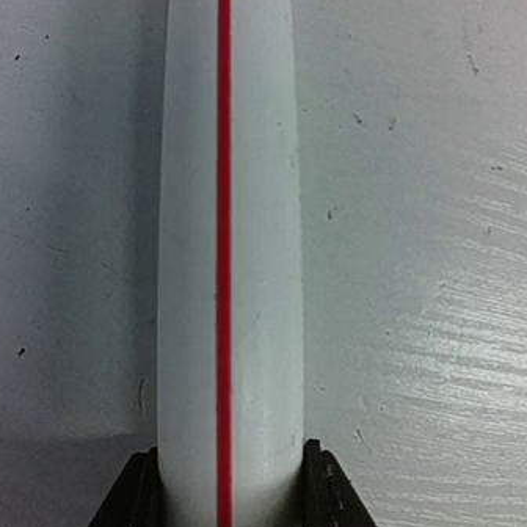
Would the white pipe @ (267, 279) remain out ahead of the end effector after it moves 1 cm forward? True or false? Answer: true
Is the arm lined up on the white pipe @ (267, 279), give or take 2 cm? True or false? Answer: false
